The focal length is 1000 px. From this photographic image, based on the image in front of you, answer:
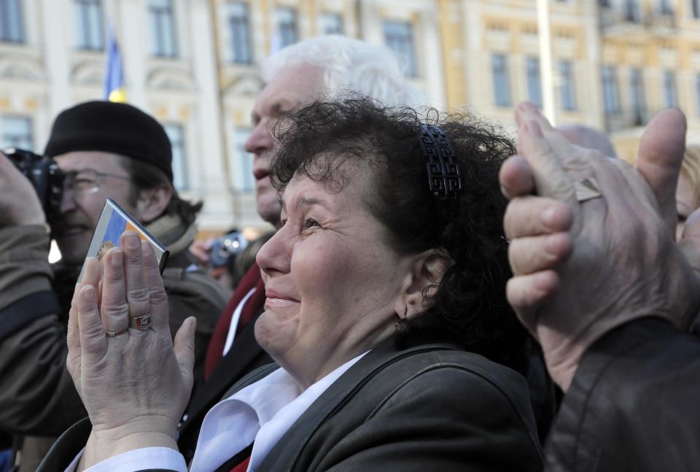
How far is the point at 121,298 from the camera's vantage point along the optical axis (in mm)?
1812

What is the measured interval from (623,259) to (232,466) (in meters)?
0.97

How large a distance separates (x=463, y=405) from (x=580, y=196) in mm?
457

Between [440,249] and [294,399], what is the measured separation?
1.29ft

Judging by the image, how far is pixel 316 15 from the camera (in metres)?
22.5

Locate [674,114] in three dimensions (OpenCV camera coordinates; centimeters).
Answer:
(39, -15, 121)

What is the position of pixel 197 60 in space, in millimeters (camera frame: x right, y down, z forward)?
(-3132, -3621, 20703)

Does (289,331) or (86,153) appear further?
(86,153)

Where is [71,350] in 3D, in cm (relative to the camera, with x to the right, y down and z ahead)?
(-52, 21, 188)

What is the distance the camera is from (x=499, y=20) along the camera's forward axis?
997 inches

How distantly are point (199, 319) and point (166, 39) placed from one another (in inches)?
719

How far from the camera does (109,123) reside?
3141 millimetres

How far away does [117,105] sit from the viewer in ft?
10.5

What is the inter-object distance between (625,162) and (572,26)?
86.9 feet

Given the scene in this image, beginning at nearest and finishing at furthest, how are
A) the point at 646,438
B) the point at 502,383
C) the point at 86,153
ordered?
the point at 646,438 < the point at 502,383 < the point at 86,153

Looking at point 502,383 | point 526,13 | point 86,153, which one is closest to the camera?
point 502,383

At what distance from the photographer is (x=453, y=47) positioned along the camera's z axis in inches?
966

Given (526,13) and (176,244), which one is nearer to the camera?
(176,244)

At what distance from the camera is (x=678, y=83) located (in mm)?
28391

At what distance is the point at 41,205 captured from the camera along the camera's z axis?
292cm

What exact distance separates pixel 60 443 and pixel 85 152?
1.37 metres

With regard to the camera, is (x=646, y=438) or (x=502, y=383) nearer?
(x=646, y=438)

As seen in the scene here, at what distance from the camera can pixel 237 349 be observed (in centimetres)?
252
